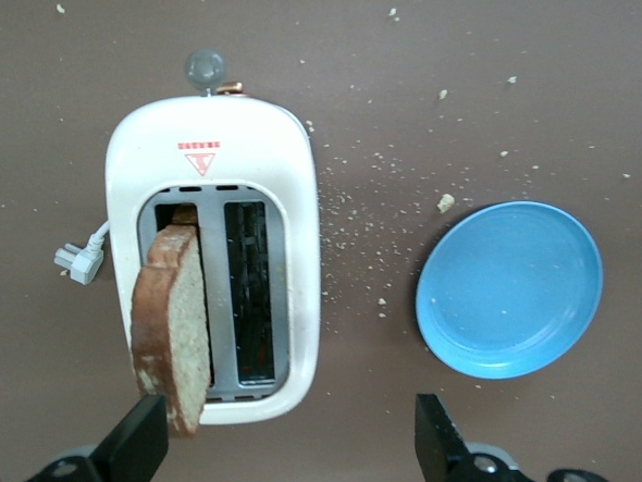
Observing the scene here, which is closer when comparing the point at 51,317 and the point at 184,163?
the point at 184,163

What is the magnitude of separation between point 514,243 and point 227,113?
12.92 inches

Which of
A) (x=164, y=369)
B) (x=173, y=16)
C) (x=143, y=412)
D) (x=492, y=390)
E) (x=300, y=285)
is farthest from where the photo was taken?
(x=492, y=390)

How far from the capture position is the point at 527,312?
460 millimetres

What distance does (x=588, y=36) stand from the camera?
1.296 feet

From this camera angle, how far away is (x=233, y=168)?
0.245 metres

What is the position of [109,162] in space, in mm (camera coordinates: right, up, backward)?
(-122, 45, -241)

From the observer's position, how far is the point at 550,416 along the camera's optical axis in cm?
50.9

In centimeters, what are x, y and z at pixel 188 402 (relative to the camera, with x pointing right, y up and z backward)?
(-7.1, -8.7, -22.5)

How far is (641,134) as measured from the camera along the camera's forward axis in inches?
16.68

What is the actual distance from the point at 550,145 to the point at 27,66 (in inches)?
19.36

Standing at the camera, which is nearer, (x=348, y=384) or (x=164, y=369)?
(x=164, y=369)

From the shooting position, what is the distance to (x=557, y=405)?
1.658 ft

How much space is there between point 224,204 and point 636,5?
16.64 inches

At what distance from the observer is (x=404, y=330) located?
1.517 ft

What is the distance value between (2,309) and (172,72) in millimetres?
295

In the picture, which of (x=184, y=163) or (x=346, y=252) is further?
(x=346, y=252)

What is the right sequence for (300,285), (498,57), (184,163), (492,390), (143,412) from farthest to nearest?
1. (492,390)
2. (498,57)
3. (300,285)
4. (184,163)
5. (143,412)

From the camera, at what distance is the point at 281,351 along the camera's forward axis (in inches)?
11.24

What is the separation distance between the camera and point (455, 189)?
1.391 ft

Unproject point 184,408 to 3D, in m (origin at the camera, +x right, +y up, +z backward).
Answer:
(-0.070, -0.086, -0.215)

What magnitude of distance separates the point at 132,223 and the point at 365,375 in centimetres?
32.2

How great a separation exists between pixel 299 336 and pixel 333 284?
0.544 ft
